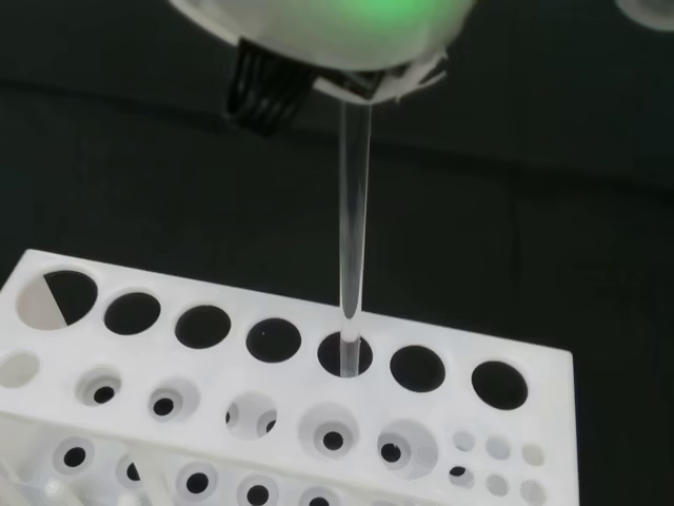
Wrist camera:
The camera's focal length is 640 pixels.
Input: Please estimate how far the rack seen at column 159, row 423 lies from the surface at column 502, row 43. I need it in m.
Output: 0.45 metres
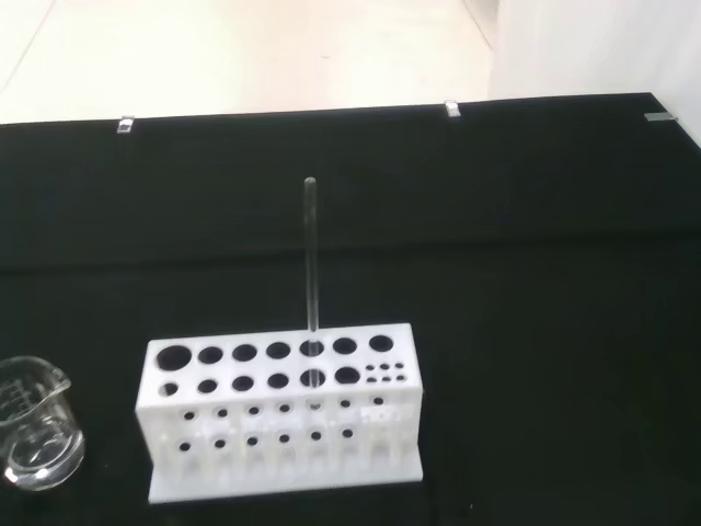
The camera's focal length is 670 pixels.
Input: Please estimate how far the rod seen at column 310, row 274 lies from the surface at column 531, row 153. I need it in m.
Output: 0.54 metres
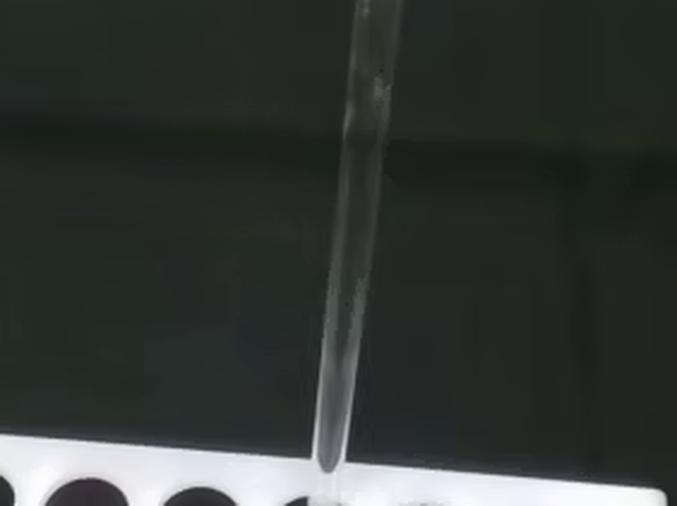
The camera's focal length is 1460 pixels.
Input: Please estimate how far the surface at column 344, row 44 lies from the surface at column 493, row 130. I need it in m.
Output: 0.08 metres
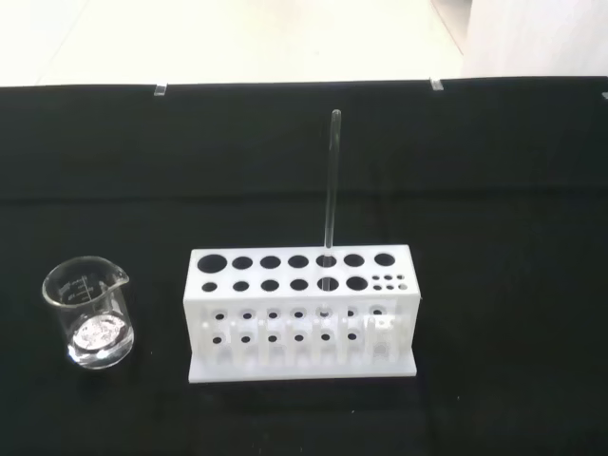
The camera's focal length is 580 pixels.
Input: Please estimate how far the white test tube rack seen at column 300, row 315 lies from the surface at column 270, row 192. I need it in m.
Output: 0.26 metres
